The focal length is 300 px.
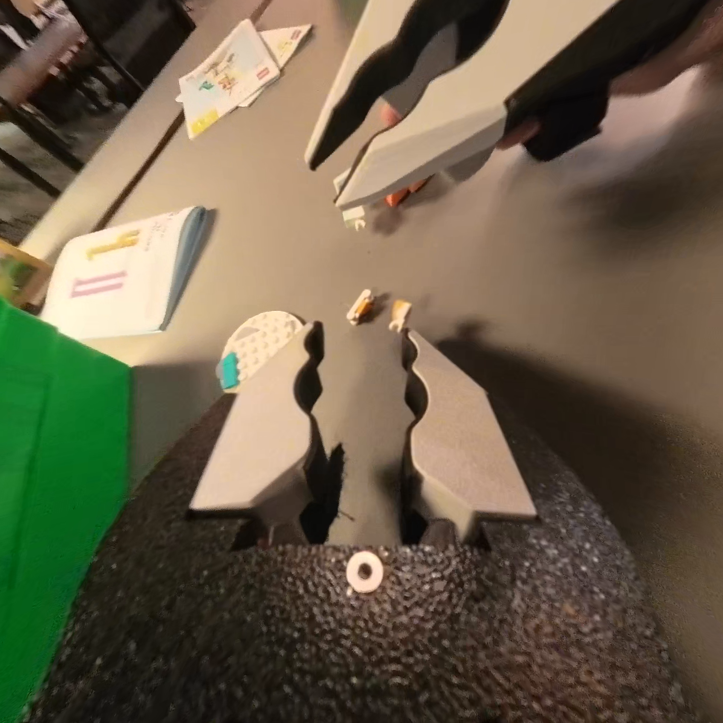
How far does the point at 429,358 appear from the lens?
11.0cm

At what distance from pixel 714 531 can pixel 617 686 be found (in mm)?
106

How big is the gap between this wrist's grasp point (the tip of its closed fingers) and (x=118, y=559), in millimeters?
118

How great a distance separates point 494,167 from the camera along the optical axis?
0.621 feet

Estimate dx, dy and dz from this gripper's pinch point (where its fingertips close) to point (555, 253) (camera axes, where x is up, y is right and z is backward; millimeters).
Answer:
(40, 100, -3)

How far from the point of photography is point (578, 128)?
11.3 cm

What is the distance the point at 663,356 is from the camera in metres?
0.124

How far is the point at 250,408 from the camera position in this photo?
0.287 feet

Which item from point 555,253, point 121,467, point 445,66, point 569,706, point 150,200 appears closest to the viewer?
point 569,706

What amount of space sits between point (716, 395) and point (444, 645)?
0.144 m

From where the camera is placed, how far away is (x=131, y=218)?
1.088 ft

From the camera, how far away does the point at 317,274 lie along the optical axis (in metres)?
0.207

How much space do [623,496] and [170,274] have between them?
312 mm

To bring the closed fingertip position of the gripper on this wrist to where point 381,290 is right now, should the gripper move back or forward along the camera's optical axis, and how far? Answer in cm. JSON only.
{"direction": "forward", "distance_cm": 3.2}

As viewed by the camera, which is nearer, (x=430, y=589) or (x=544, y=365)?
(x=430, y=589)

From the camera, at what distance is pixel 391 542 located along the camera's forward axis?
132 millimetres

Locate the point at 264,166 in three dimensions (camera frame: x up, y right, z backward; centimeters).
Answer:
(18.0, -8.9, -28.0)

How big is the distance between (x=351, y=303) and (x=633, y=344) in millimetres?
138

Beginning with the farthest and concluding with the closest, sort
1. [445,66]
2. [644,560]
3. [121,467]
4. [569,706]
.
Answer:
1. [121,467]
2. [445,66]
3. [644,560]
4. [569,706]

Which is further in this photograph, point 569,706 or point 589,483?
point 589,483

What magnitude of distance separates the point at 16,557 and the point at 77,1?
85.38 inches

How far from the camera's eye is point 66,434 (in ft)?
0.556

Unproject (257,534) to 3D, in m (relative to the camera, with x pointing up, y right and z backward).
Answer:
(-0.037, -0.022, -0.065)

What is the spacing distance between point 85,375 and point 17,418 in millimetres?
49

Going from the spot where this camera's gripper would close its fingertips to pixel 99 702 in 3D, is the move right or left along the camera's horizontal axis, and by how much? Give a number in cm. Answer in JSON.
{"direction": "left", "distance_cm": 3.3}

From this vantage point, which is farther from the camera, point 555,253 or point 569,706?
point 555,253

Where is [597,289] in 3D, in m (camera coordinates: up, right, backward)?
(0.034, 0.111, -0.142)
